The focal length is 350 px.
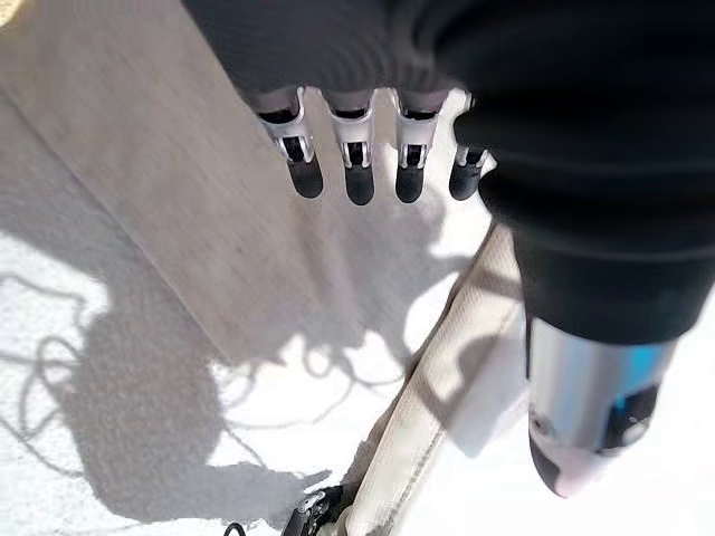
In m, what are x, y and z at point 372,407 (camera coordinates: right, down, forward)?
(0.006, 0.107, 0.313)

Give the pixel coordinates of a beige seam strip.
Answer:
[436, 414]

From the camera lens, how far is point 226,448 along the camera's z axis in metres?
0.323

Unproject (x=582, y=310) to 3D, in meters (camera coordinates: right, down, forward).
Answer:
(0.044, 0.005, 0.071)

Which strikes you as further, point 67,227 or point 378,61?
point 67,227

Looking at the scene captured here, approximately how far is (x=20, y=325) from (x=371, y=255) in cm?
33.1

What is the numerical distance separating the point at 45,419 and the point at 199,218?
24.8 cm

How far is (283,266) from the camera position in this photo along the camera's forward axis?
29.5 cm

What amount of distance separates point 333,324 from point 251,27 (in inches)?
9.75

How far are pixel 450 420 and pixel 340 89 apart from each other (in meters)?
0.256

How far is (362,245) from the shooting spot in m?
0.292

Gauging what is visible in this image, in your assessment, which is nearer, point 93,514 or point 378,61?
point 378,61

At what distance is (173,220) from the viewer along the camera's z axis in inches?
11.80

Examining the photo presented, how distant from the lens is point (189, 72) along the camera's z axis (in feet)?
0.946

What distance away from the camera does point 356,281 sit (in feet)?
0.968

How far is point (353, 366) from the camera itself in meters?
0.307

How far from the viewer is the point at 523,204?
0.066 meters
